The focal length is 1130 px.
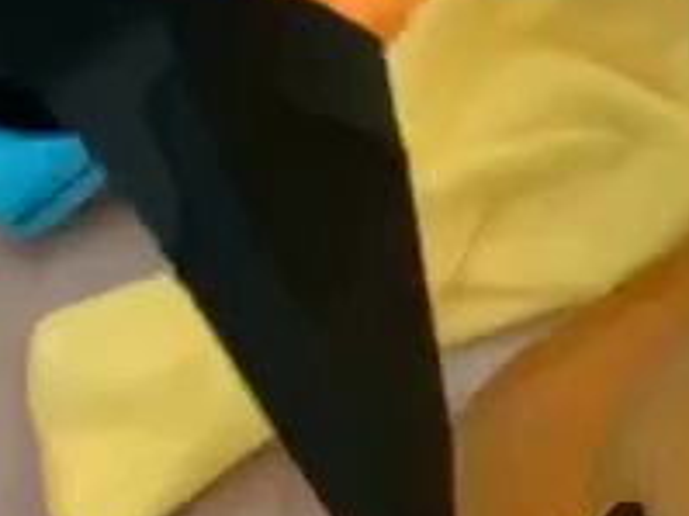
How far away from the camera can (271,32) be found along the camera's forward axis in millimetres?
147

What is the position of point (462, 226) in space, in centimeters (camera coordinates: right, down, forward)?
(3.7, -1.0, 35.0)

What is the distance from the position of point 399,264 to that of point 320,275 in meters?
0.017

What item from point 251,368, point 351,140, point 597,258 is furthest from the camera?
point 597,258

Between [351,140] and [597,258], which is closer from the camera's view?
[351,140]

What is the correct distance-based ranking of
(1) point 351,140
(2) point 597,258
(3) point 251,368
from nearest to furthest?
(3) point 251,368
(1) point 351,140
(2) point 597,258

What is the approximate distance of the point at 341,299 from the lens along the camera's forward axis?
126mm

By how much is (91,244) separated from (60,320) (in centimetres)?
4.4

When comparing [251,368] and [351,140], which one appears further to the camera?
[351,140]

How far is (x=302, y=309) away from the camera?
0.120 meters

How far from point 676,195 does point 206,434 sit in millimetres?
160

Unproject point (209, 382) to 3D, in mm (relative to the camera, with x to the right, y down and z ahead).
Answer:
(-40, 39, 365)

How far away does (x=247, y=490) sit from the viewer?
1.178ft

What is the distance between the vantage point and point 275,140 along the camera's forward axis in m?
0.134

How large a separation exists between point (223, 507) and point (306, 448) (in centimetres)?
24.8

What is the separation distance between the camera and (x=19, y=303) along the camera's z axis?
0.434 m

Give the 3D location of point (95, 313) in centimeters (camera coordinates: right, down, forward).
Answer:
(-8.0, 1.9, 40.0)

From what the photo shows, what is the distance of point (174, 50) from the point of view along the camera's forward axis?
0.126 meters

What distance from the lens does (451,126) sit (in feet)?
1.178

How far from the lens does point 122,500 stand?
0.360m

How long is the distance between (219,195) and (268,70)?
24 mm
